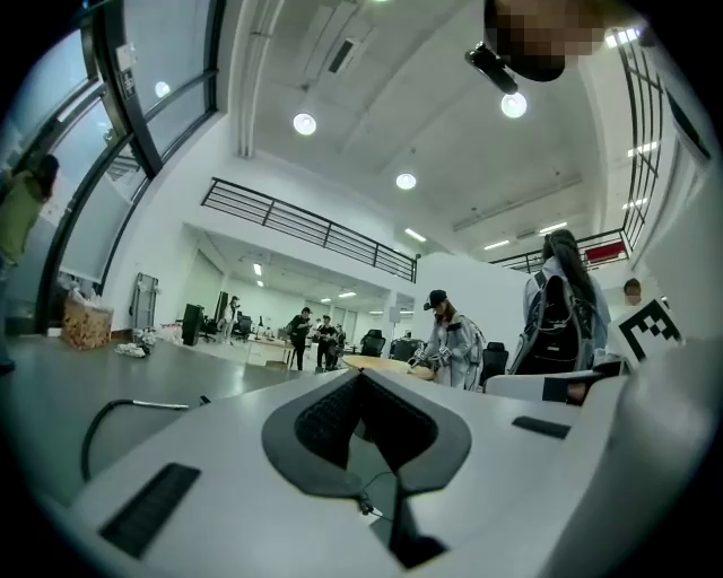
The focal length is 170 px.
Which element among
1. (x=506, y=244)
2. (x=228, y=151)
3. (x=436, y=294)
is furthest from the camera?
(x=506, y=244)

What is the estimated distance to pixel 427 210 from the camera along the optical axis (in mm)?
4962

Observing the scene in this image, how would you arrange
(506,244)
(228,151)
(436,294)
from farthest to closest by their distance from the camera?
(506,244) → (228,151) → (436,294)

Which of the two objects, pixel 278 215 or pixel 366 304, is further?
pixel 366 304

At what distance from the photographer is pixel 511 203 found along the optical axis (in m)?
3.761

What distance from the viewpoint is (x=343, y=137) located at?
10.936 feet

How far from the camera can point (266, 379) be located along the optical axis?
2.152 metres

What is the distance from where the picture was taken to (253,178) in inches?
127.23

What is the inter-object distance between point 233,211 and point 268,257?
125.9 cm

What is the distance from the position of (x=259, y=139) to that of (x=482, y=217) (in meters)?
6.663

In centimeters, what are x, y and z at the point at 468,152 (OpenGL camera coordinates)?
(248.6, 315.0, -303.7)

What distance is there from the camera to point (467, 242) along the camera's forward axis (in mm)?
5532

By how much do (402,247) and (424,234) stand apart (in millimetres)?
804

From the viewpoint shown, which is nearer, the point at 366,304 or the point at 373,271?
the point at 373,271

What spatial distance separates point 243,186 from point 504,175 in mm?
6212

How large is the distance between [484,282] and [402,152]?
3.633 metres

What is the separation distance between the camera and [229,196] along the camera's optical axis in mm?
2886

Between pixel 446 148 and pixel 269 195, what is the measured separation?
4229 millimetres

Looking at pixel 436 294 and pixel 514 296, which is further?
pixel 514 296

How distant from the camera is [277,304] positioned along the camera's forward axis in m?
5.324

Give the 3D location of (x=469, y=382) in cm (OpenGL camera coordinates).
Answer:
(103.5, -92.4, -137.8)

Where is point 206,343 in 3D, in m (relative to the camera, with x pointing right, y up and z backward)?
(-3.803, -1.392, -3.224)

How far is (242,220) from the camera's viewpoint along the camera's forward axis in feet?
9.608
